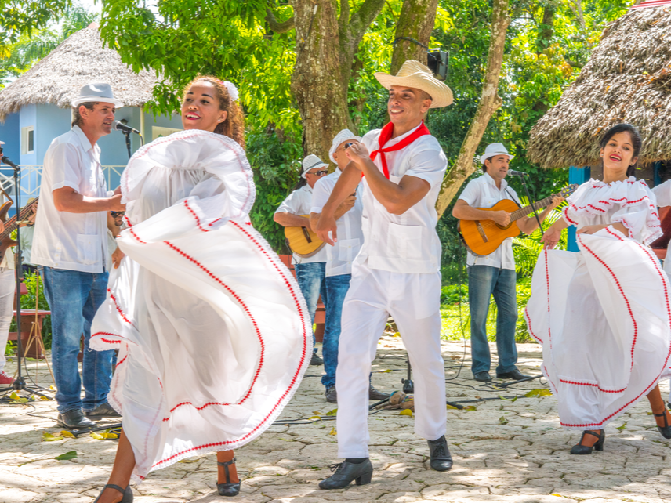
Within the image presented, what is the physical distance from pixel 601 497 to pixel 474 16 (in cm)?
1638

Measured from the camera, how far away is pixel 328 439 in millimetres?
5472

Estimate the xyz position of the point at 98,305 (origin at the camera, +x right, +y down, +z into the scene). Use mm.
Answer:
(-1693, 383, 5945)

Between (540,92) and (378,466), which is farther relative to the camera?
(540,92)

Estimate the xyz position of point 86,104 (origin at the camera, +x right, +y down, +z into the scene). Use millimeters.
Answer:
(-1706, -1008, 5716)

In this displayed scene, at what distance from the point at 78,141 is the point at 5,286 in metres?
2.32

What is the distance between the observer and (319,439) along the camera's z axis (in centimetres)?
550

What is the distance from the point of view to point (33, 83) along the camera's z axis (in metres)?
23.1

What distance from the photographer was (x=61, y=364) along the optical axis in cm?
561

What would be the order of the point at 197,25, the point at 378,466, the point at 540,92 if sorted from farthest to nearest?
1. the point at 540,92
2. the point at 197,25
3. the point at 378,466

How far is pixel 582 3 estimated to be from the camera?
28.5m

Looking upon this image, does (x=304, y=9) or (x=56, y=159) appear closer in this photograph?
(x=56, y=159)

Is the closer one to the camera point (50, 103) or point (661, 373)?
point (661, 373)

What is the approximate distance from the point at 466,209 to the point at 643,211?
2.74 m

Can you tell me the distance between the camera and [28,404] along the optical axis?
6.66 m

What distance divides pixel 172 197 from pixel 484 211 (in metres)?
4.59

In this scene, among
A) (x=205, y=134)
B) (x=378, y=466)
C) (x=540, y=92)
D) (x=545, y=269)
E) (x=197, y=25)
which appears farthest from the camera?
(x=540, y=92)

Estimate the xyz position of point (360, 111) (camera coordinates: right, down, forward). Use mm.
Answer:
(452, -2492, 14973)

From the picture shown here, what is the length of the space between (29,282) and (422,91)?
24.5 feet

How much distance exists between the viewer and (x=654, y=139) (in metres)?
9.74

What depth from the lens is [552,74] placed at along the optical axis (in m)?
19.5

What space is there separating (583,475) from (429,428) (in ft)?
2.86

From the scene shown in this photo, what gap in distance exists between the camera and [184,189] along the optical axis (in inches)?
157
